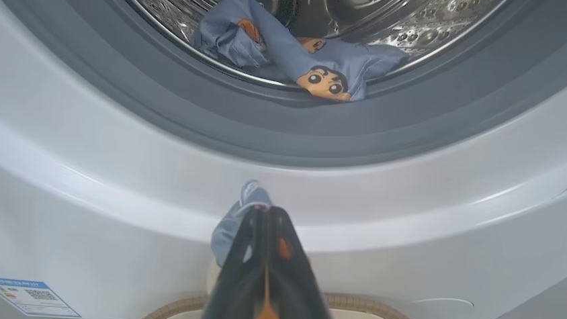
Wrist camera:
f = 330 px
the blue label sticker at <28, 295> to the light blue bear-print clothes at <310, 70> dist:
0.340 m.
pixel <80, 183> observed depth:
0.213 m.
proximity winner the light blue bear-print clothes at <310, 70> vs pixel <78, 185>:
Pixel <78, 185>.
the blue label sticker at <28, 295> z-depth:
0.312 m.
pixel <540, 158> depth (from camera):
0.215 m.
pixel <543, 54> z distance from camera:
0.178 m.
